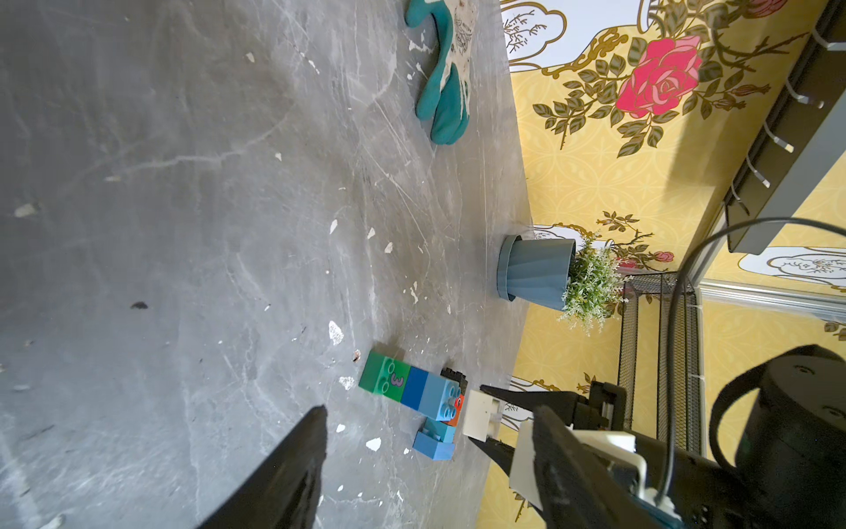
### Suppose the potted plant gets bumped leftward in the photo. Does that move it toward the centre?
yes

### If the potted plant were moved slightly leftward in the frame, would it get farther from the long green brick at (383, 379) in the image?
no

### Suppose someone stood far beyond both objects, looking straight back toward the camera. Which would be farther from them, the potted plant or the long green brick at (383, 379)?
the long green brick

### Reading the photo as a north-up map, which of the long green brick at (383, 379) or the potted plant would you reach first when walking in from its southern edge?
the long green brick

